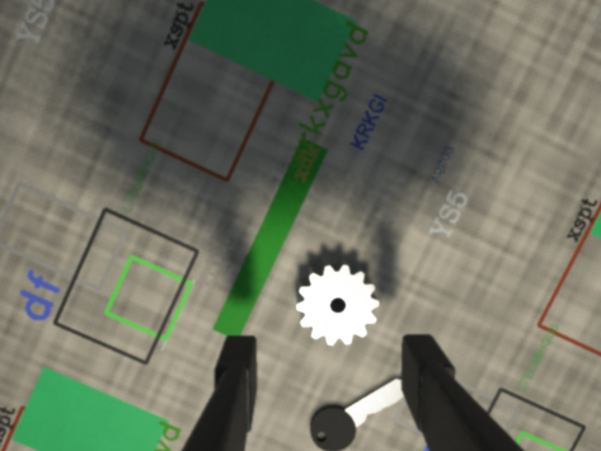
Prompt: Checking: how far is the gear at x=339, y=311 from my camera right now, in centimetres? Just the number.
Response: 17.9

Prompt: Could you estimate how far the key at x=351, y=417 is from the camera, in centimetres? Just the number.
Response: 19.4

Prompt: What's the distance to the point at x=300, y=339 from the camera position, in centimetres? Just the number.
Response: 19.2

